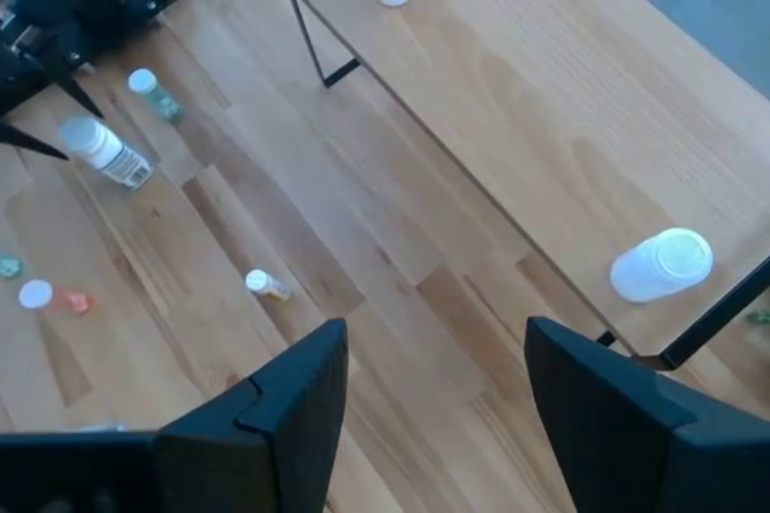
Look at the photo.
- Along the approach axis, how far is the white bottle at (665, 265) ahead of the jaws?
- 12.9 cm along the approach axis.
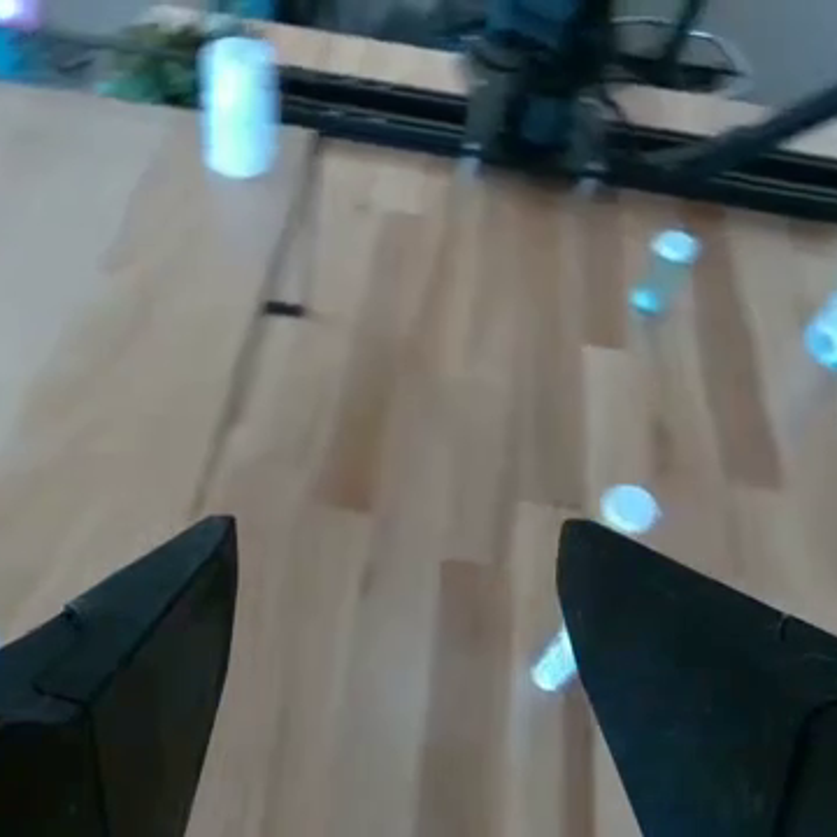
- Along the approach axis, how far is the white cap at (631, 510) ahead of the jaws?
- 26.2 cm along the approach axis.
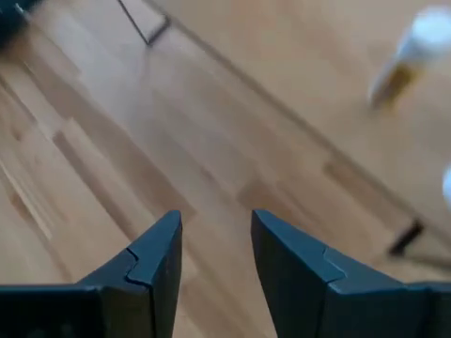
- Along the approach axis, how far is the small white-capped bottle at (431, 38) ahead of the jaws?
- 4.9 cm along the approach axis.
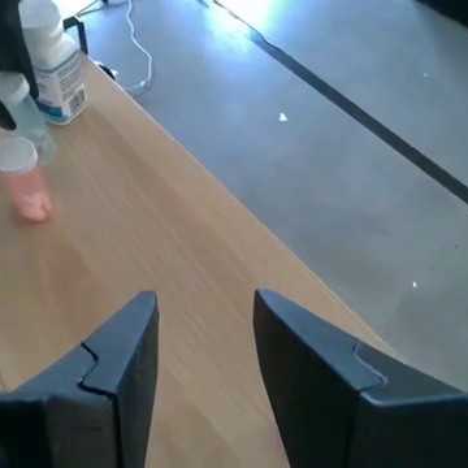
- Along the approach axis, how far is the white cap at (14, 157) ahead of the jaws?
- 15.2 cm along the approach axis.
